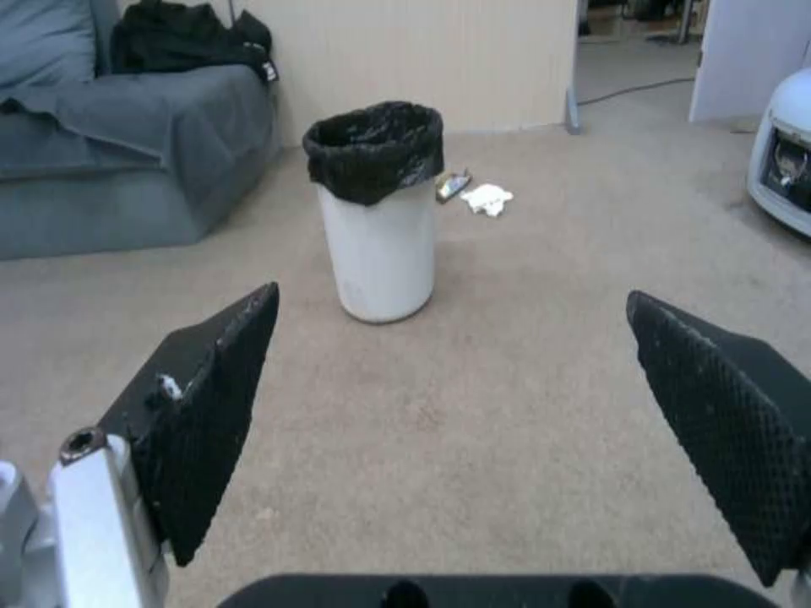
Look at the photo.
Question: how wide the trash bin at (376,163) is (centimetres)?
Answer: Roughly 20.0 cm.

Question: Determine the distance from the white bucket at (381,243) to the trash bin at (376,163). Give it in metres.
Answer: I get 0.111 m.

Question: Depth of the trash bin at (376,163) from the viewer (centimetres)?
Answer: 64.6 cm from the camera.

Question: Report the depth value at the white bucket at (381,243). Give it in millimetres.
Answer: Somewhere near 716 mm.

